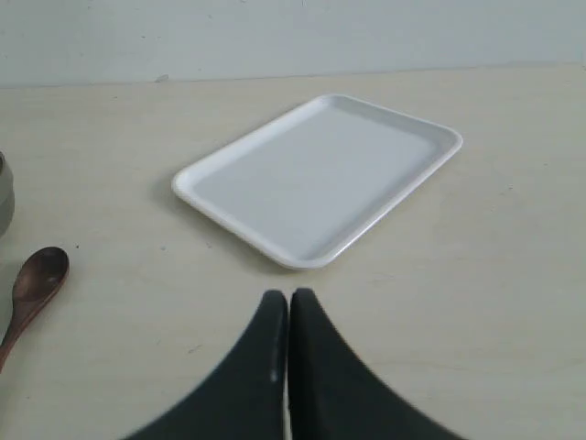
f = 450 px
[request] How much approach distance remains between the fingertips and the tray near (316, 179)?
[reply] About 319 millimeters
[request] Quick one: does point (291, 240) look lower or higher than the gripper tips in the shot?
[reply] Higher
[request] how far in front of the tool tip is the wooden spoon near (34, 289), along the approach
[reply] About 195 millimeters
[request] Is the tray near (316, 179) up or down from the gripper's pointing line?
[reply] Down
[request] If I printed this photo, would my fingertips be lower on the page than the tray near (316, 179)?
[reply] Yes
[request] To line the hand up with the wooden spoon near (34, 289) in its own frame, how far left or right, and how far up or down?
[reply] Left by 188 millimeters, then down by 108 millimeters
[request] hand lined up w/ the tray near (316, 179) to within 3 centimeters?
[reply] No
